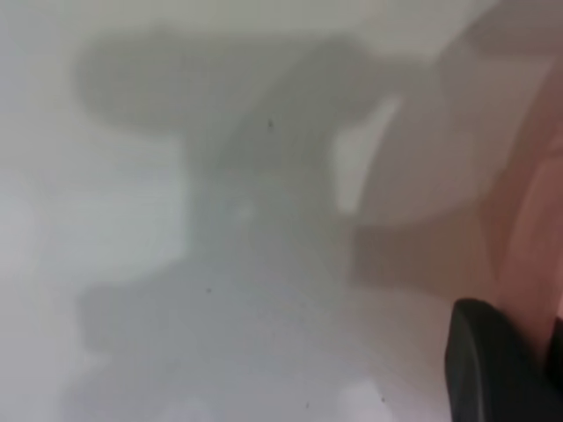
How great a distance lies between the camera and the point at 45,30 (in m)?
0.165

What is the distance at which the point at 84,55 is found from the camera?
0.168 meters

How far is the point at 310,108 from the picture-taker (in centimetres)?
17.8

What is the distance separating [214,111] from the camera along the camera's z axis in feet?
0.576

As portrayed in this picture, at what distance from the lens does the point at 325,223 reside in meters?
0.186

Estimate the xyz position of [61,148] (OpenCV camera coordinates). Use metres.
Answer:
(-0.072, -0.022, 0.172)

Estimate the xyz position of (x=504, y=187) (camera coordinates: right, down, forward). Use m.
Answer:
(0.075, -0.010, 0.187)

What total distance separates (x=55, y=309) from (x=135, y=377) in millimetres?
36

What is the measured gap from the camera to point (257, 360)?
193mm

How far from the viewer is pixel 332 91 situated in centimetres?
17.8

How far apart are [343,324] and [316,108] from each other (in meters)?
0.077

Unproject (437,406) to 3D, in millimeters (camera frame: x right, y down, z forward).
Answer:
(56, 71, 203)

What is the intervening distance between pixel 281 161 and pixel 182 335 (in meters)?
0.070

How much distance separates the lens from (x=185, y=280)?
185mm

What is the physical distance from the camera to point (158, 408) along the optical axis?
19.2 cm

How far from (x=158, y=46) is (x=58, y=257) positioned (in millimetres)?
76

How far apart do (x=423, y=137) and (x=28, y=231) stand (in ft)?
0.439

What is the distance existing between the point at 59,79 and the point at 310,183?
8.6 cm
